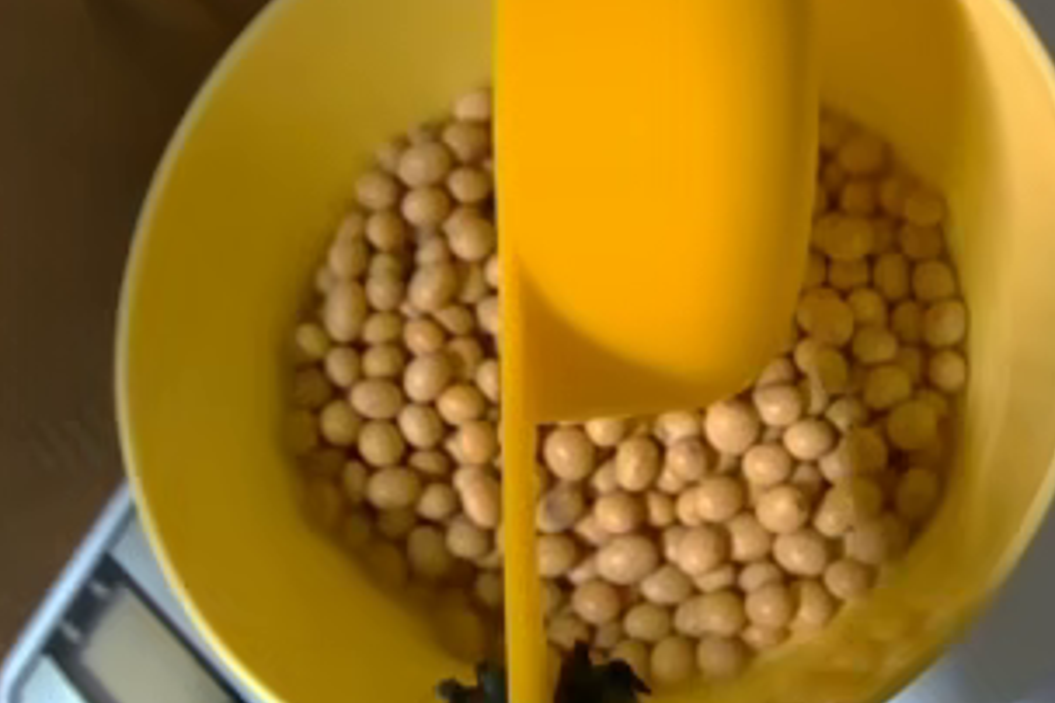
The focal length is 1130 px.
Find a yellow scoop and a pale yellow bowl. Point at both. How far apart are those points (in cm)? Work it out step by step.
Yellow scoop: at (652, 26), depth: about 10.5 cm
Pale yellow bowl: at (360, 50), depth: about 16.3 cm
Gap in the image plane: about 3.8 cm
Depth gap = 16.3 - 10.5 = 5.8 cm
Straight-line distance = sqrt(gap in the image plane^2 + depth gap^2) = sqrt(3.8^2 + 5.8^2) = 6.9 cm
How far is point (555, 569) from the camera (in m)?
0.156
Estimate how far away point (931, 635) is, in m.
0.115
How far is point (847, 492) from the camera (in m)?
0.149
